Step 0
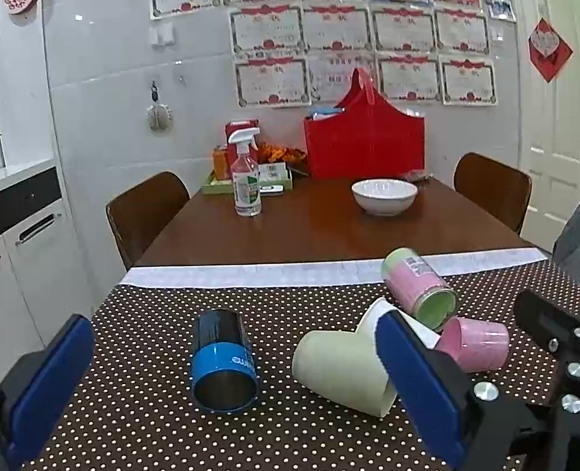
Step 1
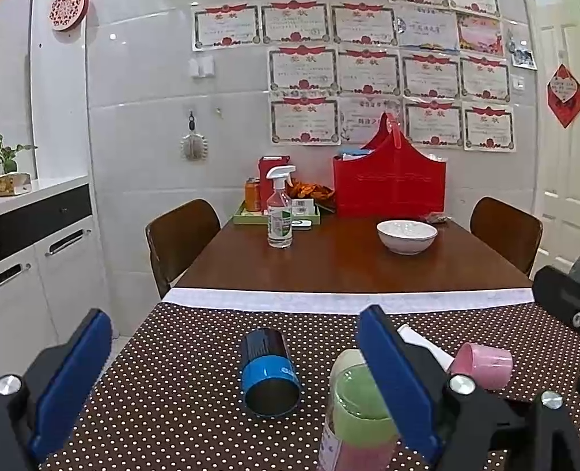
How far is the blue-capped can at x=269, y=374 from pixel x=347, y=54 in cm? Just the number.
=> 128.7
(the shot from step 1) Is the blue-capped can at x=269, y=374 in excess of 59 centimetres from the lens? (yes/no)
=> no
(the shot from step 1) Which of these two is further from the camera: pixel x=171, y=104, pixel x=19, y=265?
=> pixel x=171, y=104
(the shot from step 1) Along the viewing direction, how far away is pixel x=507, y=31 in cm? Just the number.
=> 120.0
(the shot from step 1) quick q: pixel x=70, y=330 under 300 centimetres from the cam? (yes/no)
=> yes
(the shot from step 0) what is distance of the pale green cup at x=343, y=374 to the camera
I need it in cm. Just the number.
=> 31.7
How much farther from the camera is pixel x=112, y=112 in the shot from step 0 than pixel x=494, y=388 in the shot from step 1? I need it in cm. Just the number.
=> 88.9
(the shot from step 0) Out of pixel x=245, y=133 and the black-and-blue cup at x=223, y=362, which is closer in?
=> black-and-blue cup at x=223, y=362
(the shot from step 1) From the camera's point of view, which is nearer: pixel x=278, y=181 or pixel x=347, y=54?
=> pixel x=278, y=181
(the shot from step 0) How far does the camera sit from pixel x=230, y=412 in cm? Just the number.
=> 34.0
